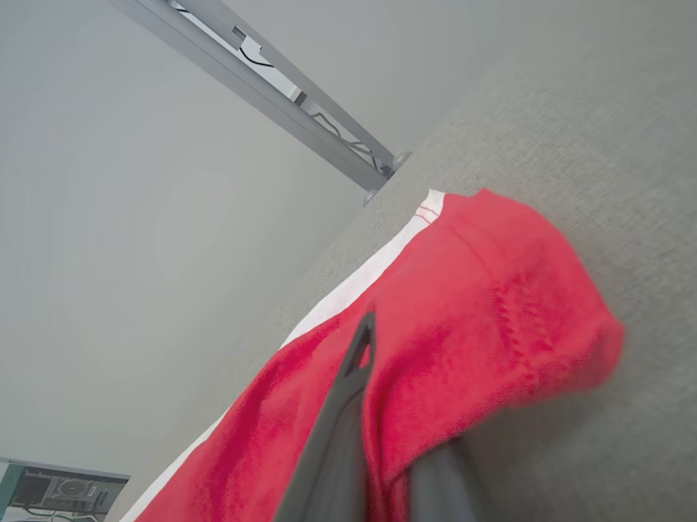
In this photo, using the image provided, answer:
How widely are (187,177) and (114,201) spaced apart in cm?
10.9

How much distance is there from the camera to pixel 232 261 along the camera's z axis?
0.62 metres

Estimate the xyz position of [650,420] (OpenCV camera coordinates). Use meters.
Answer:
(0.072, 0.038, 0.075)

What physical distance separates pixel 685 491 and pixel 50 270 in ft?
2.43

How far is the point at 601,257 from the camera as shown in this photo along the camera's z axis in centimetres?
10.6

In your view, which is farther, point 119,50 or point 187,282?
point 187,282

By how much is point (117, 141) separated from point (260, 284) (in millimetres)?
285

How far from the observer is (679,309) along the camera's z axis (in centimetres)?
8.2

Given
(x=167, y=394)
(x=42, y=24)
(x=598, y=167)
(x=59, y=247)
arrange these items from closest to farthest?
(x=598, y=167)
(x=42, y=24)
(x=59, y=247)
(x=167, y=394)

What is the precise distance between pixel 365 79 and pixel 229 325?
48.1cm

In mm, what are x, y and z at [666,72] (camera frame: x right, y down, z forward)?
(116, -69, 121)

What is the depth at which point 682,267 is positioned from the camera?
86 millimetres

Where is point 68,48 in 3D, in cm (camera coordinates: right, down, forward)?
(-31.5, -24.0, 44.3)

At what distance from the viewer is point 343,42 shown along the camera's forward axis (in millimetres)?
472

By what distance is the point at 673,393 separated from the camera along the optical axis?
2.93 inches

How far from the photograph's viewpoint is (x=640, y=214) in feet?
0.34

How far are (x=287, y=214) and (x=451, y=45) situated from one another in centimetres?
33.2

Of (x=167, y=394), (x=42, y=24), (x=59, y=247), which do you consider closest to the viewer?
(x=42, y=24)

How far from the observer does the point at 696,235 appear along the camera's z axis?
87 mm

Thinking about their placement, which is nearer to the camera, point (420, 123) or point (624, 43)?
point (624, 43)

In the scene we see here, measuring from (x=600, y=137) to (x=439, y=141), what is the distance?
0.12 meters

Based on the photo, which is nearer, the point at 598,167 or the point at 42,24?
the point at 598,167

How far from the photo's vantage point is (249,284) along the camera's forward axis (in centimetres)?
64.9
